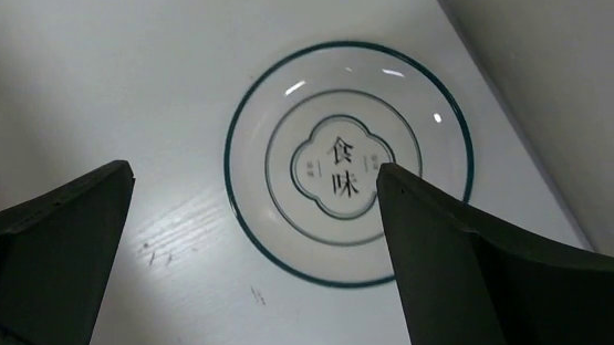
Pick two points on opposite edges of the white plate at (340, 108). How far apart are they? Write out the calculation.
True size ≈ 18.2 cm
Edges: (259, 248), (429, 70)
Size in pixels = √((429 - 259)² + (248 - 70)²) = 246 px
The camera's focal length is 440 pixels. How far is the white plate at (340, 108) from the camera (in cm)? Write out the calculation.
Distance from the camera = focal length × true size / size in pixels = 440 × 18.2 / 246 = 32.6 cm
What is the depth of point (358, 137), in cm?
32.8
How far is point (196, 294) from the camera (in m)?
0.34
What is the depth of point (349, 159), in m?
0.33
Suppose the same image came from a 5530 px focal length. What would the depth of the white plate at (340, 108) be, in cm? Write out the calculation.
Distance from the camera = focal length × true size / size in pixels = 5530 × 18.2 / 246 = 409.1 cm
